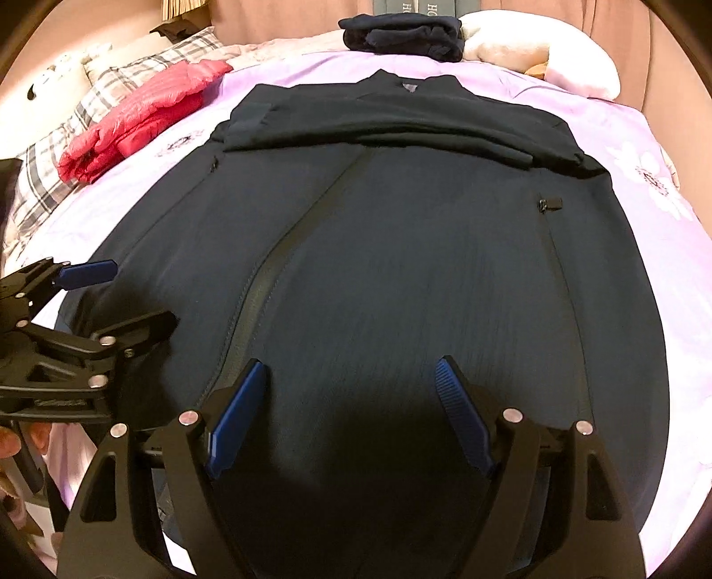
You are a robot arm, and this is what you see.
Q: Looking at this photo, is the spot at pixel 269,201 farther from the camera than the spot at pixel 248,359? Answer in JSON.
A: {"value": true}
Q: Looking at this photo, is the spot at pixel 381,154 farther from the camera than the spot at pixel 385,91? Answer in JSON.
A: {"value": false}
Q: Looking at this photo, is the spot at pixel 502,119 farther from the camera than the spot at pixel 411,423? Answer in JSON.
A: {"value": true}
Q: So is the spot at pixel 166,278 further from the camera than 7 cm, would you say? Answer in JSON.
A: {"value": true}
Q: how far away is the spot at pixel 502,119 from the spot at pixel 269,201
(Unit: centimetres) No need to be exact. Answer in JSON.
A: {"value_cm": 27}
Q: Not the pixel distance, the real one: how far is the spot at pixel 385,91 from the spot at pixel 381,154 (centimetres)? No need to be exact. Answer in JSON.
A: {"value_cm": 14}
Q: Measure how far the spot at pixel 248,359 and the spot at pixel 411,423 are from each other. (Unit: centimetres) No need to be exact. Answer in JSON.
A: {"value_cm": 8}
